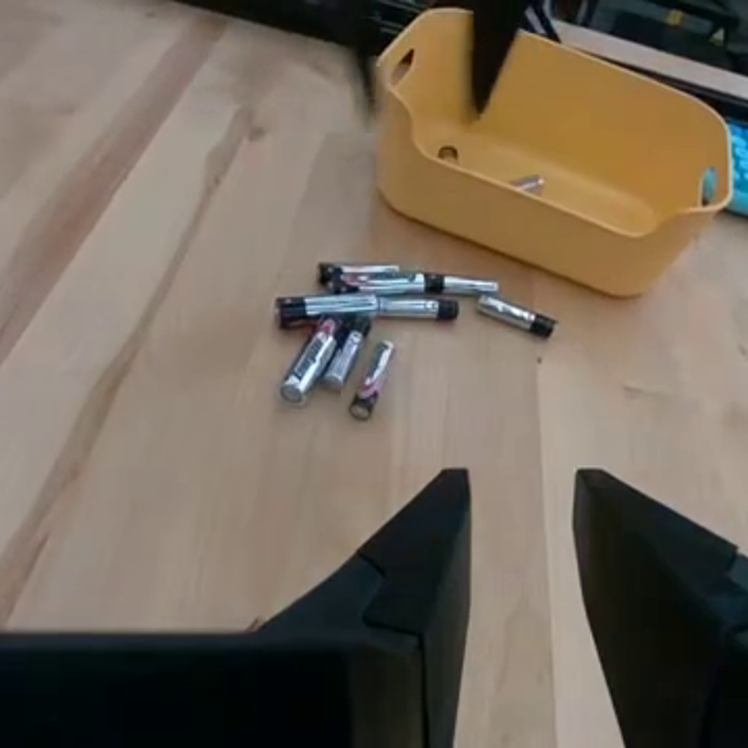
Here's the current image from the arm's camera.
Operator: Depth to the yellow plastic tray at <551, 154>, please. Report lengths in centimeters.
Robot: 49.1 centimeters
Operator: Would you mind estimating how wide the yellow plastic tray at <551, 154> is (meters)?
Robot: 0.187 meters
